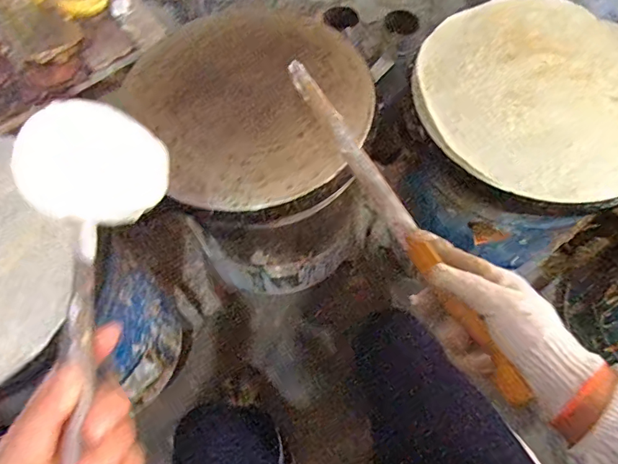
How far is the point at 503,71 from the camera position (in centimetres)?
73.5

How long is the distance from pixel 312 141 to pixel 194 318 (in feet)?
2.288

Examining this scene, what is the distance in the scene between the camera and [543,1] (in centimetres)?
78.7

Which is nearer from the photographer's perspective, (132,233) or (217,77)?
(217,77)

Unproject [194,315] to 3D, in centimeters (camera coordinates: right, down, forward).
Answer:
(-29.2, 21.4, 119.3)

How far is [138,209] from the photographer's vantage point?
1.325 feet

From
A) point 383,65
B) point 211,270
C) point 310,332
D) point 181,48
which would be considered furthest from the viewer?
point 310,332

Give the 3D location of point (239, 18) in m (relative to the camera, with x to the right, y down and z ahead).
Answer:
(-0.121, -0.372, 0.816)

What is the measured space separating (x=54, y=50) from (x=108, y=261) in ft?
1.579

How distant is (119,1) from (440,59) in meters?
0.676

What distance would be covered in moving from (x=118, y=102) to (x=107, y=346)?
1.792 ft

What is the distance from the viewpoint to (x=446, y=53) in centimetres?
74.7

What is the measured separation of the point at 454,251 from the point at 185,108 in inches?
18.97

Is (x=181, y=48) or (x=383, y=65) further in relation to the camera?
(x=383, y=65)

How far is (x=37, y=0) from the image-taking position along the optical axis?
89.3 cm

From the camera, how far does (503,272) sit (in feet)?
1.312

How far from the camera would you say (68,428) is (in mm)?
239

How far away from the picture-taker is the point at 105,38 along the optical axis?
891 mm

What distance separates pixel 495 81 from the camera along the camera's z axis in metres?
0.725

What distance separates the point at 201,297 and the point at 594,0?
4.738 feet

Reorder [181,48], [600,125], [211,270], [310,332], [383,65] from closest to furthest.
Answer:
[600,125]
[181,48]
[211,270]
[383,65]
[310,332]

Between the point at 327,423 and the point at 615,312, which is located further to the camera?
the point at 327,423

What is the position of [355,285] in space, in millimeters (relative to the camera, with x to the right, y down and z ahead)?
(129, 147, 1290)
